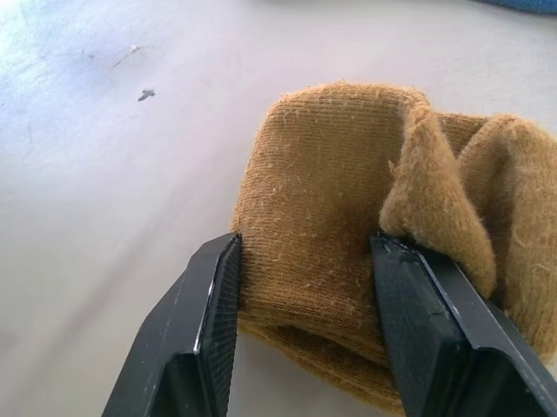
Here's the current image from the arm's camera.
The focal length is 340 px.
far object the crumpled mustard sock at pixel [330, 209] vs the spot at pixel [520, 281] = The crumpled mustard sock at pixel [330, 209].
far object the spot at pixel [117, 162] vs the spot at pixel [454, 268] = The spot at pixel [117, 162].
far object the spot at pixel [297, 288] vs the spot at pixel [212, 399] = The spot at pixel [297, 288].
